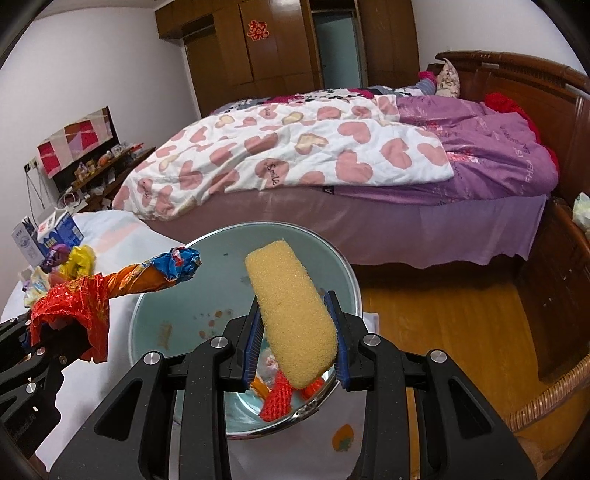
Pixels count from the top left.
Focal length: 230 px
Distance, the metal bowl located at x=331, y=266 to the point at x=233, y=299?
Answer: 17.5 centimeters
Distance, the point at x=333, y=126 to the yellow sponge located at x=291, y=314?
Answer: 75.1 centimeters
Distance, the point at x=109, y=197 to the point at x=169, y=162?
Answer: 149.0 centimeters
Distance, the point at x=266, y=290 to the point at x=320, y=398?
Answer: 7.6 centimeters
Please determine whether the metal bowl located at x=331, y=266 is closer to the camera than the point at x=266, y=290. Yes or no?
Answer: No
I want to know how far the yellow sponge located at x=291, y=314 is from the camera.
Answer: 9.6 centimeters
